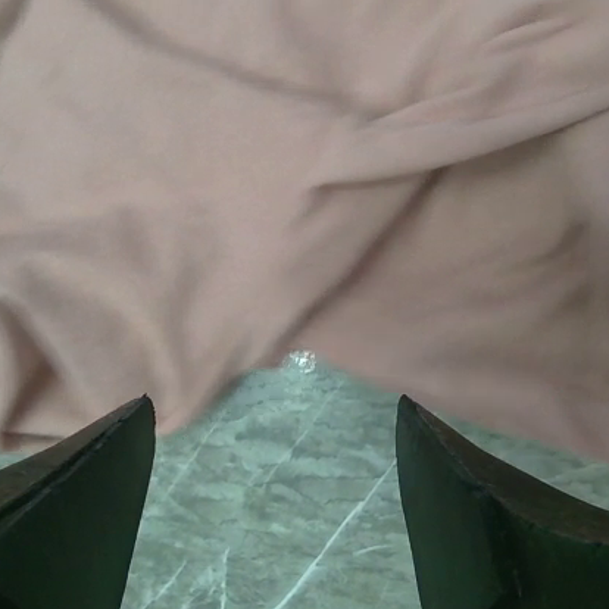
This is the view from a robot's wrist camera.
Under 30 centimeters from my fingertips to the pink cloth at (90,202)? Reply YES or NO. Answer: YES
